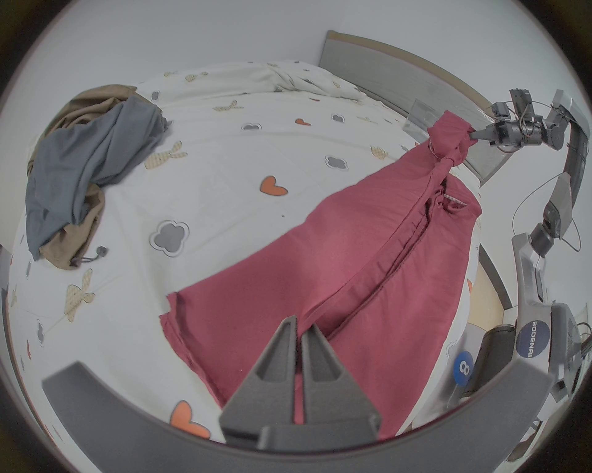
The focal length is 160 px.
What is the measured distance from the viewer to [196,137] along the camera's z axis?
256 millimetres

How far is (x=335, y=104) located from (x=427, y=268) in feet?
2.093

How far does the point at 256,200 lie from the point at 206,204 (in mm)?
65

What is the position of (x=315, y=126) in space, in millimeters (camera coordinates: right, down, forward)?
(49, -278, 348)

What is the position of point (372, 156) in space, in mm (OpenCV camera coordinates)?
(174, -185, 322)

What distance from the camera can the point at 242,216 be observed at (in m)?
0.186

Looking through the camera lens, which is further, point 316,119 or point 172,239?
point 316,119

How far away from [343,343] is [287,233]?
4.77 inches

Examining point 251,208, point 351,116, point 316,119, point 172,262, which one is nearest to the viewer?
point 172,262

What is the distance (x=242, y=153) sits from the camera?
24.6 centimetres

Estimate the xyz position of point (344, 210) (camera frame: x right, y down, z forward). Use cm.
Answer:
(5.5, -3.0, 17.3)

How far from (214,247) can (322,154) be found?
0.251 m

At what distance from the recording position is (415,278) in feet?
0.561

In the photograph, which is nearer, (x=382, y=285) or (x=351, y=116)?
(x=382, y=285)

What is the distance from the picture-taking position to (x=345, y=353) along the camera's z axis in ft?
0.386

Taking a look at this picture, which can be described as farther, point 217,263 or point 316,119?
point 316,119

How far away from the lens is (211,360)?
0.094m

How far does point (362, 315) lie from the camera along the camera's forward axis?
0.137 m

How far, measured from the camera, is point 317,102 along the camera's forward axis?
0.466 m

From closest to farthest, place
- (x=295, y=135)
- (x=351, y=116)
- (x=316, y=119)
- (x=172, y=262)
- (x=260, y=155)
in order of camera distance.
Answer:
(x=172, y=262) < (x=260, y=155) < (x=295, y=135) < (x=316, y=119) < (x=351, y=116)

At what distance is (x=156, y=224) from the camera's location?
0.513 feet

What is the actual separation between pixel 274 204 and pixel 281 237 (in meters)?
0.056

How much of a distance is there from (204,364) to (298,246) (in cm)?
13.3
